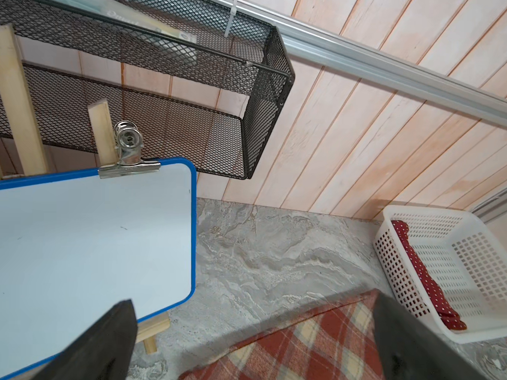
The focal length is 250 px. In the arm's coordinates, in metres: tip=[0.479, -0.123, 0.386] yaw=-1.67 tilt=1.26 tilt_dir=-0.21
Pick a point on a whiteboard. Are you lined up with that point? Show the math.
Whiteboard: pixel (37, 248)
Going straight down, the gripper lands: below the image
Error right in the image: about -0.149 m
Error up in the image: about 0.076 m
Image right, in the arm's axes = (cos(yaw), sin(yaw)) = (cos(-1.67), sin(-1.67)) = (-0.099, -0.995)
Image up, in the arm's axes = (-sin(yaw), cos(yaw)) = (0.995, -0.099)
Move = error right * image right + error up * image up = -0.149 * (-0.099, -0.995) + 0.076 * (0.995, -0.099) = (0.090, 0.141) m
Target = tip + move = (0.479, -0.123) + (0.090, 0.141) = (0.569, 0.018) m
Length of the move = sqrt(0.090^2 + 0.141^2) = 0.167 m
Lined up (within 0.02 m)? 0.167 >= 0.02, so no
